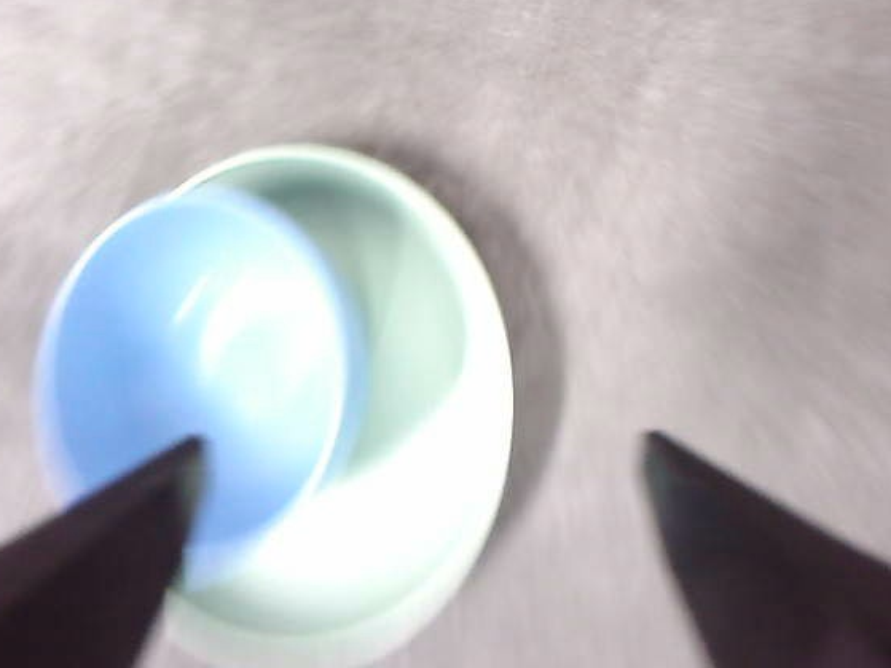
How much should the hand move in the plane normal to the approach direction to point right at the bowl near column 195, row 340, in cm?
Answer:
9.6 to the left / 5.8 down
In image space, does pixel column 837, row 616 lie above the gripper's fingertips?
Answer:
no
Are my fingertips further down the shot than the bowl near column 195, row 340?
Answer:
yes
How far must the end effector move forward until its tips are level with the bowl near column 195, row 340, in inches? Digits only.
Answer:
6.6
